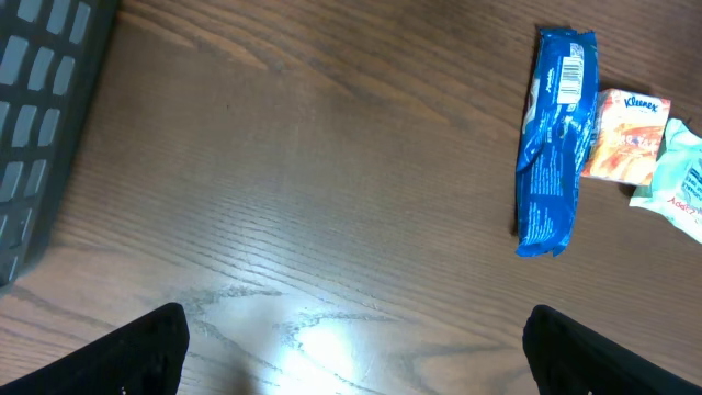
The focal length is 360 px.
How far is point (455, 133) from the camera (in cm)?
31.2
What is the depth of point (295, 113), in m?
0.301
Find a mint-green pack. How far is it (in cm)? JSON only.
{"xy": [671, 196], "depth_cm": 29.8}
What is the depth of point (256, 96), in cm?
29.7
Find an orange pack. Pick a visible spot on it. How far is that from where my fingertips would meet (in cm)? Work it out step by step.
Where the fingertips would meet: pixel (351, 324), depth ~ 9.5 cm
Orange pack: pixel (632, 113), depth ~ 28.9 cm
Ahead = object depth - fingertip depth = 28.9 - 9.5 = 19.4 cm
Right of the fingertips ~ 22.8 cm
Down from the fingertips ~ -10.3 cm
Total distance = sqrt(ahead**2 + right**2 + down**2) = sqrt(19.4**2 + 22.8**2 + (-10.3)**2) = 31.7 cm
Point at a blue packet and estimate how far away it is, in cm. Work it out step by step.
Pixel: (559, 136)
Opposite edges: (540, 253), (574, 31)
Size in pixels = sqrt((574 - 540)**2 + (253 - 31)**2) = 225 px
Real size ~ 18.9 cm
Distance from the camera = focal length * real size / size in pixels = 360 * 18.9 / 225 = 30.2 cm
